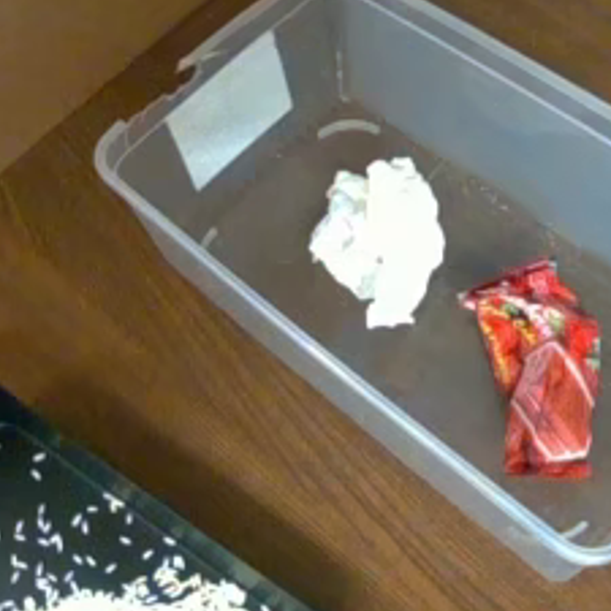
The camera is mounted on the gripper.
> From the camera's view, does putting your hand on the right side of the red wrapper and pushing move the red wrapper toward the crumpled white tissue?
Yes
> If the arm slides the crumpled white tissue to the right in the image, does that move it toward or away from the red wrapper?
Toward
